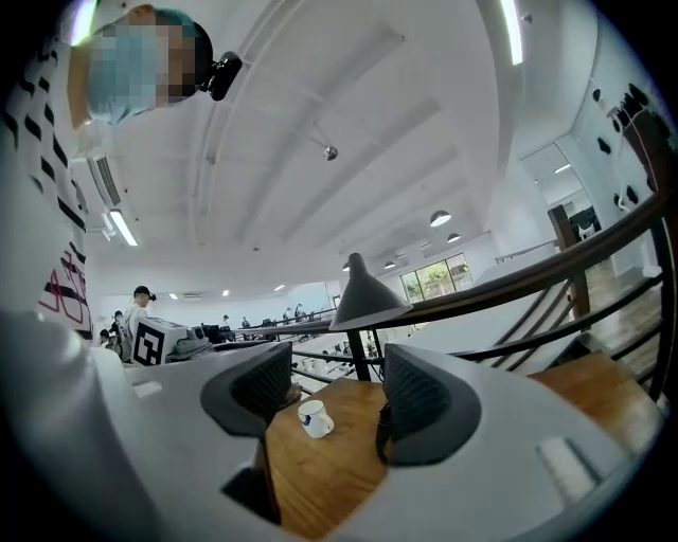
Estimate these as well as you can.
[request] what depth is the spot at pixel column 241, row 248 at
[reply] 194.2 in
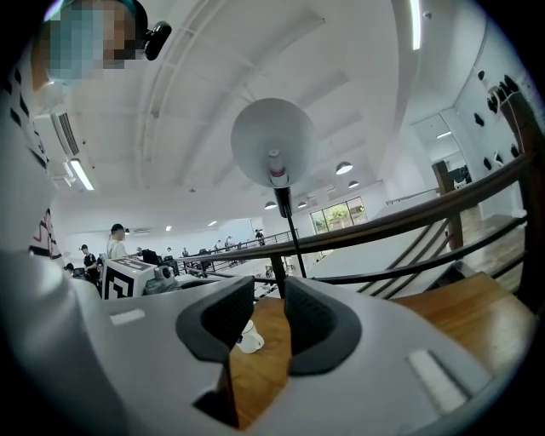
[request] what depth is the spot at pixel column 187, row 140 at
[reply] 104.2 in
